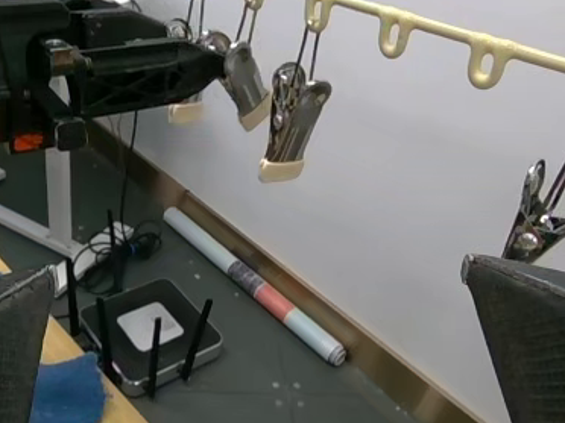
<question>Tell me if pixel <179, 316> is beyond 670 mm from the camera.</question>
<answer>Yes.</answer>
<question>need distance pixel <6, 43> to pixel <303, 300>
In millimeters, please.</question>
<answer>1117 mm.</answer>
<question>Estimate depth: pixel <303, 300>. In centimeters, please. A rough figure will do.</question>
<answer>128 cm.</answer>
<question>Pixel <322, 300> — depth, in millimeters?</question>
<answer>1244 mm.</answer>
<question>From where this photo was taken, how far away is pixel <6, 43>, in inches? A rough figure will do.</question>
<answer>8 in.</answer>
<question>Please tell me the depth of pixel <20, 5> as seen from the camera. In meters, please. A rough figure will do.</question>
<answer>0.20 m.</answer>
